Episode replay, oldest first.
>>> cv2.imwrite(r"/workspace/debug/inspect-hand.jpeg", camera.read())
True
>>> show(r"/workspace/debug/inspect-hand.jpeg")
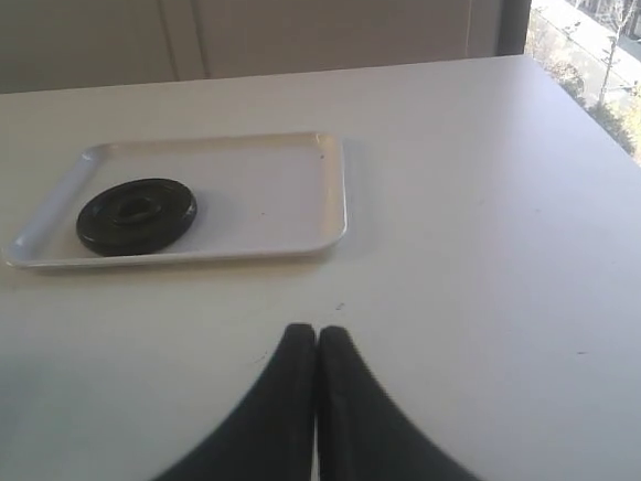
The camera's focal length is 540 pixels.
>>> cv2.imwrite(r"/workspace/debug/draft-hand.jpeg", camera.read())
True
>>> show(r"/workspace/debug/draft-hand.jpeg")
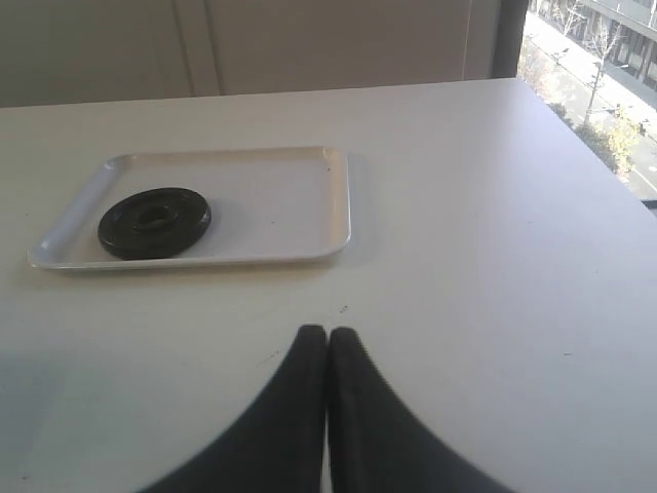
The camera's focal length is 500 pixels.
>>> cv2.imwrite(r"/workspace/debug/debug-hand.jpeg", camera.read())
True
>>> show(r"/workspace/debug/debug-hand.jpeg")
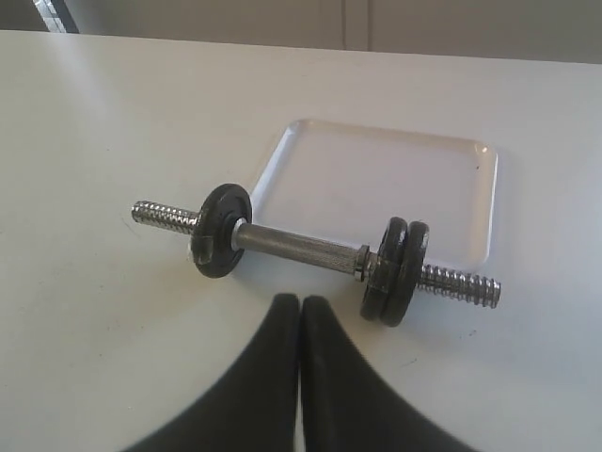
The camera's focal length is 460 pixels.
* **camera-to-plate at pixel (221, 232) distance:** 43.3 centimetres
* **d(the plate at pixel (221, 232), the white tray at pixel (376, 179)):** 20.0 centimetres
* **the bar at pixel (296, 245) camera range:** 42.4 centimetres
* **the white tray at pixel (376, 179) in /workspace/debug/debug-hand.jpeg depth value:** 53.6 centimetres
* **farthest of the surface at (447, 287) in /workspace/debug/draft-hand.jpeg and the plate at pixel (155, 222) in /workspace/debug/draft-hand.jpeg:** The plate at pixel (155, 222) in /workspace/debug/draft-hand.jpeg
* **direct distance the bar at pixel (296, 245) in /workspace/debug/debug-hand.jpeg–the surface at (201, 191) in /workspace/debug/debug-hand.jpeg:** 18.6 centimetres
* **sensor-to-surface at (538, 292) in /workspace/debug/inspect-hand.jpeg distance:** 34.7 centimetres
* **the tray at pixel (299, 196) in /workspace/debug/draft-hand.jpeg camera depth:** 47.6 centimetres
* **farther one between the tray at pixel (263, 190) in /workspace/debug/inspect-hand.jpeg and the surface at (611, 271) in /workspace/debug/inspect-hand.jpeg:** The tray at pixel (263, 190) in /workspace/debug/inspect-hand.jpeg
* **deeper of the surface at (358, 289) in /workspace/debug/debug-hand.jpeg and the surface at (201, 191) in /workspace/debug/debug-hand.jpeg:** The surface at (201, 191) in /workspace/debug/debug-hand.jpeg
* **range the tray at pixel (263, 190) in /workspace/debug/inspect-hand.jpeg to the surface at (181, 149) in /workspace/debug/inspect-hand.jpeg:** 12.9 centimetres
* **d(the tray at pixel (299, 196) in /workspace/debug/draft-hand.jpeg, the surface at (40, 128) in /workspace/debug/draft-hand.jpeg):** 40.5 centimetres
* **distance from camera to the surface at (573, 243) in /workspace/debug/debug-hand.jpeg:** 44.9 centimetres
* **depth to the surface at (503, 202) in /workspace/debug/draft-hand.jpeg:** 44.2 centimetres
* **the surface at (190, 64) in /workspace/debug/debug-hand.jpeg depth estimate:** 75.9 centimetres
